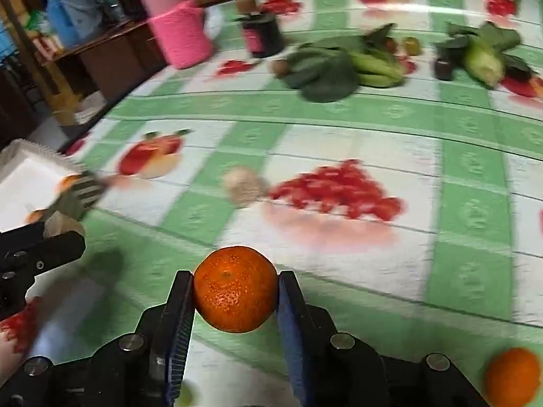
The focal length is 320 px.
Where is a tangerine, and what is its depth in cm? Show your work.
Pixel: (236, 288)
Opposite edges: (234, 333), (236, 245)
Span in pixels = sqrt((236 - 234)^2 + (333 - 245)^2) = 88 px
Real span: about 3.2 cm
Distance from the camera = focal length * real span / span in pixels = 320 * 3.2 / 88 = 11.6 cm
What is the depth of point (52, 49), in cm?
162.4
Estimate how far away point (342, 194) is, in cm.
21.1
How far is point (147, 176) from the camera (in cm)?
30.4
